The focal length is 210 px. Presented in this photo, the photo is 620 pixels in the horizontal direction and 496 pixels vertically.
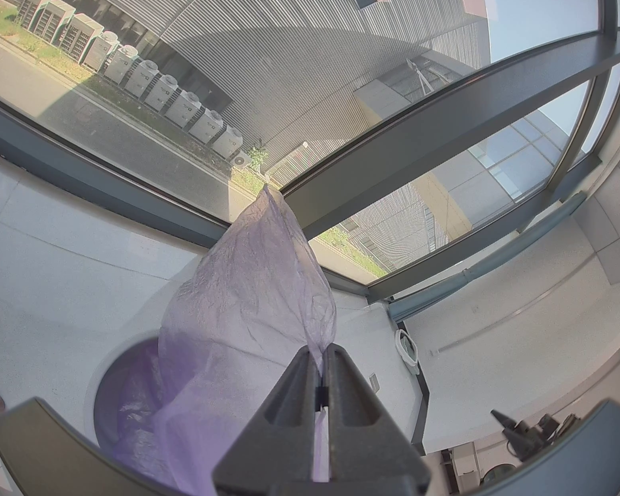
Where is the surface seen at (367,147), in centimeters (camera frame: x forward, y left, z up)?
(48.7, -14.7, 25.7)

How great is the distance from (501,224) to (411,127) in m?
1.61

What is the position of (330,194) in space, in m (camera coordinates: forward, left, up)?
(0.508, -0.051, 0.134)

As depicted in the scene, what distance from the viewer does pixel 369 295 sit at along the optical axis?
180.3 centimetres

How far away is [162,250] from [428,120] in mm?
752

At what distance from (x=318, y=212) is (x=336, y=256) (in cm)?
65.5

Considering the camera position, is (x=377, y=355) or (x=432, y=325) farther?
(x=432, y=325)

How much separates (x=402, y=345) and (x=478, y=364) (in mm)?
998

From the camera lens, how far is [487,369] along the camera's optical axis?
168.4 cm

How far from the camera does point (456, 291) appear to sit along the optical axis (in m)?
1.99

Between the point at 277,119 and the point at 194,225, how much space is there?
0.36 m

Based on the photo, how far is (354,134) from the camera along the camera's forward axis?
1.656ft

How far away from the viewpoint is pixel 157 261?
1.455 ft

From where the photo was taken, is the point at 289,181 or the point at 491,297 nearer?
the point at 289,181

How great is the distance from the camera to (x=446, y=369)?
6.402 ft

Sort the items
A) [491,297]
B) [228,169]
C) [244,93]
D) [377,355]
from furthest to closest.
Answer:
[491,297], [377,355], [228,169], [244,93]

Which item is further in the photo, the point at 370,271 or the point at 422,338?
the point at 422,338

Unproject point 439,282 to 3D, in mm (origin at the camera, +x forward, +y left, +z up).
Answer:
(2081, -1457, -395)

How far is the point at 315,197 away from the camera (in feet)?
1.74

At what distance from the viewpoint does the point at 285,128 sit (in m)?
0.46

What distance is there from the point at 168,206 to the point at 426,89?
75.6 cm

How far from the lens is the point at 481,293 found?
2.02 meters

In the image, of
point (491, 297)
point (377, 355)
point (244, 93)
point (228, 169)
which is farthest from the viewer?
point (491, 297)
